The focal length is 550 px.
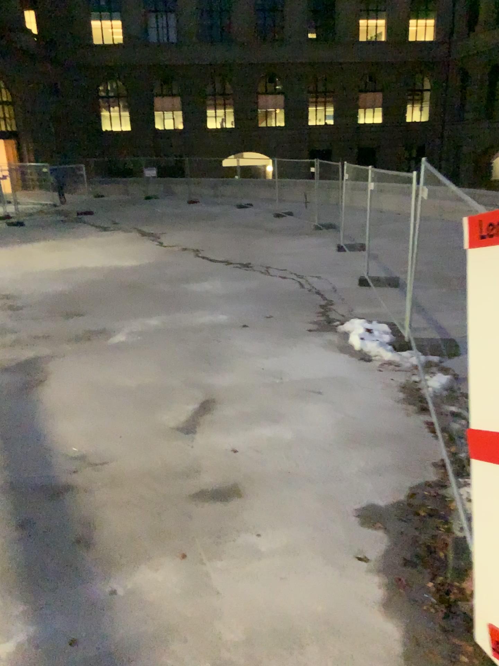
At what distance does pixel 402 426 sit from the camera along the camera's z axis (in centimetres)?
477

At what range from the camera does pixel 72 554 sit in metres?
3.43

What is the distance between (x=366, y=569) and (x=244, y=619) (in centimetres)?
79

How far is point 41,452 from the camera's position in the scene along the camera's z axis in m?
4.52

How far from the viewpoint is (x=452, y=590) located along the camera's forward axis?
3062 millimetres

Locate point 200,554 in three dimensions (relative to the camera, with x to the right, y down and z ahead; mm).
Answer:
(-299, 1411, 3424)

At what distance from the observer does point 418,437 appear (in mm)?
4613

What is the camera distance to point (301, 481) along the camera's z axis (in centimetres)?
409

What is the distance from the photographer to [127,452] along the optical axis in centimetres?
449

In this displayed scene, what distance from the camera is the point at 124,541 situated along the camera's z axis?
11.6 feet

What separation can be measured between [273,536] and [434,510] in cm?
112

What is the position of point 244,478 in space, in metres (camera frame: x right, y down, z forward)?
(-0.03, 1.14, 4.14)

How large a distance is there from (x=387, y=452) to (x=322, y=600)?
160 cm

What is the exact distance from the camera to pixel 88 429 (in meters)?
4.88

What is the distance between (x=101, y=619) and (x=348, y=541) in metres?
1.52

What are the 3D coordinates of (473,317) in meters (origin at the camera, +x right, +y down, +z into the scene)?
(1.07, -0.04, 2.64)
